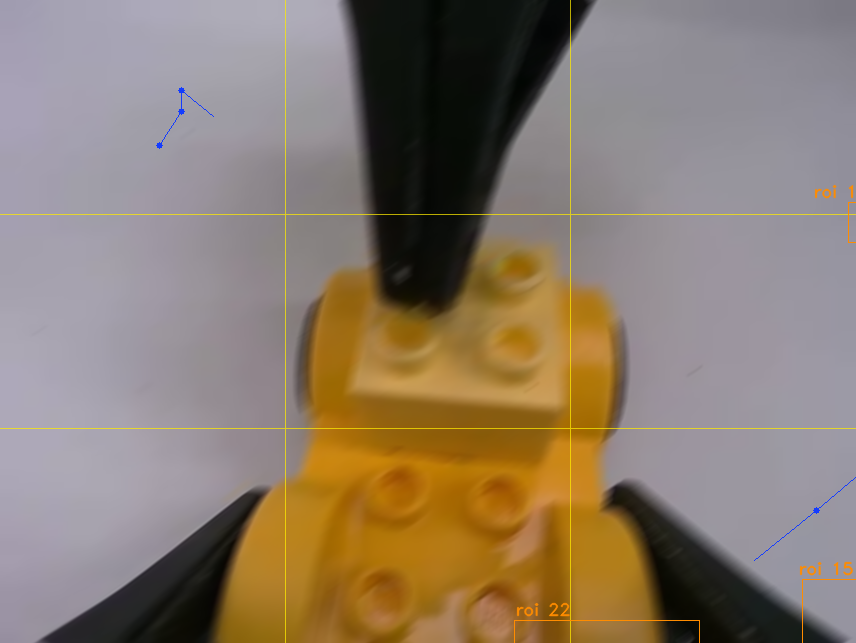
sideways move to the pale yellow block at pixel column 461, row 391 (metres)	right 0.003
